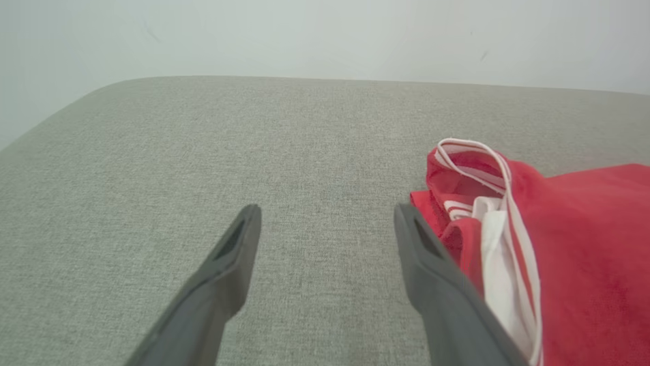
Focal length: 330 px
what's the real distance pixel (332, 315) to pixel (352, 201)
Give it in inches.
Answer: 3.3
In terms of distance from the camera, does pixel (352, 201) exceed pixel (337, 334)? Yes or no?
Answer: Yes.
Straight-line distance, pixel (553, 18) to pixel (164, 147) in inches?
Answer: 25.2
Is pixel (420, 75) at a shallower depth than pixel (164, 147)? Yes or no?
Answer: No.
